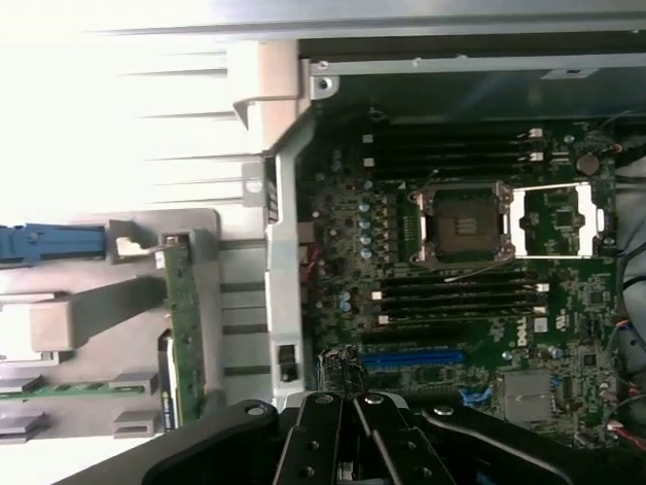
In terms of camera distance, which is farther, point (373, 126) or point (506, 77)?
point (373, 126)

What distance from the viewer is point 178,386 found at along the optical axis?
29.8 cm

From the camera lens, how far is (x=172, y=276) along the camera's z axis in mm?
297

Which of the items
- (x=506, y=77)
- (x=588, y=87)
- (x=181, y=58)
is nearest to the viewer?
(x=506, y=77)

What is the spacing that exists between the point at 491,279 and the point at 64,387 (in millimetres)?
395

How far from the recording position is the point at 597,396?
375 millimetres

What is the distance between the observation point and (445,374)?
369mm

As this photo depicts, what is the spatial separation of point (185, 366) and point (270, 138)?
19.7 centimetres

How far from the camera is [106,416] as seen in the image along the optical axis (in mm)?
371

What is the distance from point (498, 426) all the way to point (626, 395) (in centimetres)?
38.3

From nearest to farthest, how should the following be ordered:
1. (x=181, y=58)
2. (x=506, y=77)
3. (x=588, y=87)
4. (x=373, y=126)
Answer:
1. (x=506, y=77)
2. (x=588, y=87)
3. (x=373, y=126)
4. (x=181, y=58)

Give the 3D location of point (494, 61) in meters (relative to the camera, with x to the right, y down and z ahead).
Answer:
(0.091, -0.096, 0.214)

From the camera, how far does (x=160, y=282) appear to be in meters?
0.372

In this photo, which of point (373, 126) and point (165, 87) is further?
point (165, 87)

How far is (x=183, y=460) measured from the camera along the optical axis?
8.1cm

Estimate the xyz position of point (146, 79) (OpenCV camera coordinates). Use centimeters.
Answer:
(-16.3, -15.0, 37.1)

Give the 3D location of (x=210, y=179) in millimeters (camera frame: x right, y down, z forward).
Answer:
(-105, -58, 376)

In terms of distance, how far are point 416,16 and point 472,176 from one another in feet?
0.516

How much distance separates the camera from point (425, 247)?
361 millimetres

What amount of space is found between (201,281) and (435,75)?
26.4cm

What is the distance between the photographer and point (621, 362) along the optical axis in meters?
0.381

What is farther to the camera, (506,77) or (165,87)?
(165,87)

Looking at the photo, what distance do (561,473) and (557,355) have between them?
1.108 ft
